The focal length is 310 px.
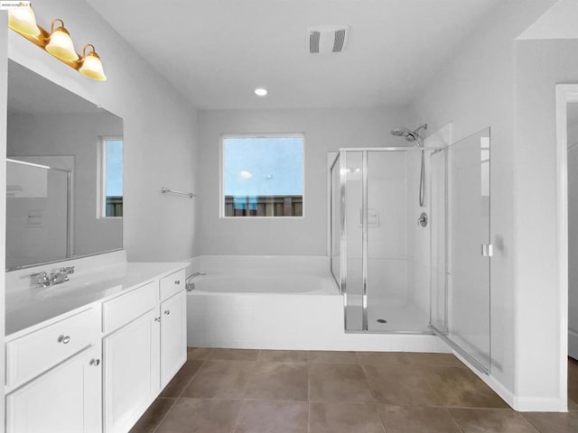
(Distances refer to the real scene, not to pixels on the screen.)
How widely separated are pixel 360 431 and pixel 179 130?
3128 mm

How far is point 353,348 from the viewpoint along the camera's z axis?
268cm

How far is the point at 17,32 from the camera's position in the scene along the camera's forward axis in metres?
1.46

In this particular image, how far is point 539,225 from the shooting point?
182cm

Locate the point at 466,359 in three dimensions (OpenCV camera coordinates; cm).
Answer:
(127, 103, 224)

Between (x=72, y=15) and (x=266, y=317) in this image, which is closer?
(x=72, y=15)

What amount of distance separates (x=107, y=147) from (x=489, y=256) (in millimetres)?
2657

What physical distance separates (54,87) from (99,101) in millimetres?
380

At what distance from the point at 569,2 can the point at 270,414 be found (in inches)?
108

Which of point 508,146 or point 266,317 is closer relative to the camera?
point 508,146

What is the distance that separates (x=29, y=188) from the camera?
1.52 m

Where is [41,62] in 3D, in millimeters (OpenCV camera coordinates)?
(-1280, -795, 1608)

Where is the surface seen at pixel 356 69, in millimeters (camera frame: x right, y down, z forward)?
(613, -1344, 2836)

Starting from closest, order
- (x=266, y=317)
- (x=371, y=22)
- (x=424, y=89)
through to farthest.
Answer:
(x=371, y=22) < (x=266, y=317) < (x=424, y=89)

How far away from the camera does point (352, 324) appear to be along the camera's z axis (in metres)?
2.76

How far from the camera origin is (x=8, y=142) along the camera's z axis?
143 cm

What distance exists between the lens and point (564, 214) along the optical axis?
182cm

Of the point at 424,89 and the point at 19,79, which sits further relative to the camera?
the point at 424,89

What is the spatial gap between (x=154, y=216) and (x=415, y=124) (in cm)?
293

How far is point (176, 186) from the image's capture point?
330cm

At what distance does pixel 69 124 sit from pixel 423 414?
2651 millimetres

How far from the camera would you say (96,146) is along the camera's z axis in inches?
79.2

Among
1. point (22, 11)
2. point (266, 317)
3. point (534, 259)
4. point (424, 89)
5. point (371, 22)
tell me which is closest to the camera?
point (22, 11)
